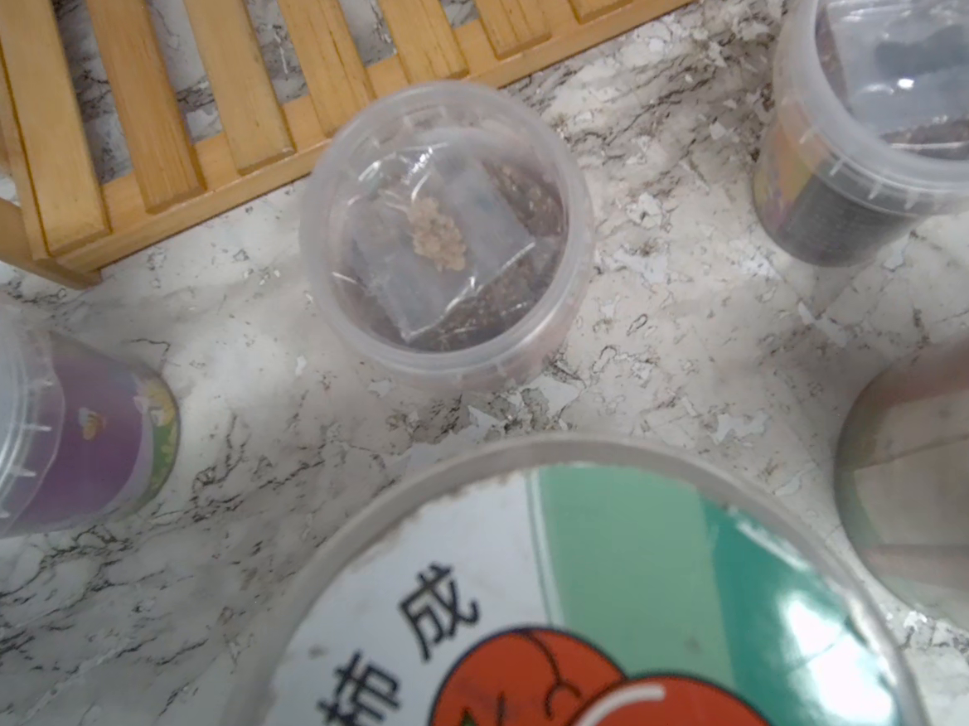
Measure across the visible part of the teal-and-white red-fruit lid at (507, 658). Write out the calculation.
Actual size ≈ 6.7 cm
Endpoints: (257, 658), (898, 658)
Size in pixels = 898 - 257 = 641 px
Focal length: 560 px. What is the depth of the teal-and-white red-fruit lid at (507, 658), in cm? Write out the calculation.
Depth = focal length × actual size / size in pixels = 560 × 6.7 / 641 = 5.9 cm
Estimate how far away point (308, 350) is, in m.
0.196
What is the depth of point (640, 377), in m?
0.190
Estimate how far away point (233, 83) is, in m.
0.189
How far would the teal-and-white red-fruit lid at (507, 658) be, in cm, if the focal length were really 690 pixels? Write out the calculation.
Depth = focal length × actual size / size in pixels = 690 × 6.7 / 641 = 7.2 cm
